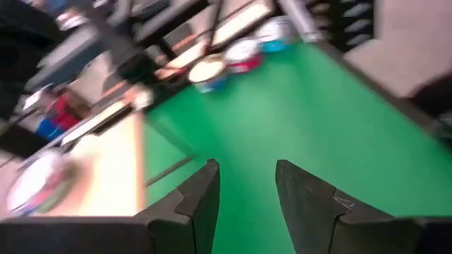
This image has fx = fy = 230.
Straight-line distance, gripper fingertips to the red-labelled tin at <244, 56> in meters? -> 0.425
